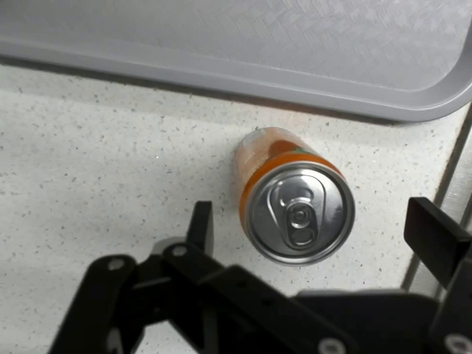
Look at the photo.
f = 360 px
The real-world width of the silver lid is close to 0.054 metres.
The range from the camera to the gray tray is 0.254 metres.
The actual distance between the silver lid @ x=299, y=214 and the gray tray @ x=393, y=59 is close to 0.148 metres.
